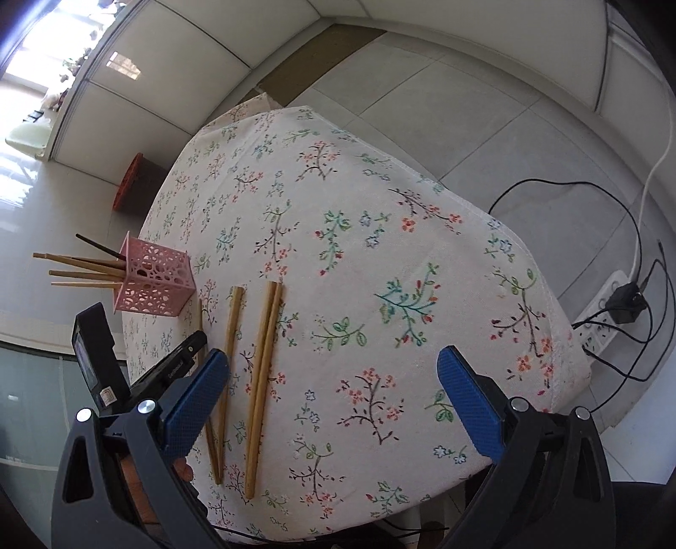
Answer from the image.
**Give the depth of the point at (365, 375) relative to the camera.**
17.0 centimetres

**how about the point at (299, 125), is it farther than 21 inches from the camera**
No

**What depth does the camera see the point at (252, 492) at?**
19.6 centimetres

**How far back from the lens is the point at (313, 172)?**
23.2 centimetres

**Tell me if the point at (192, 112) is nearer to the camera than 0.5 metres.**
No

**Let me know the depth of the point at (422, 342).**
15.5 centimetres

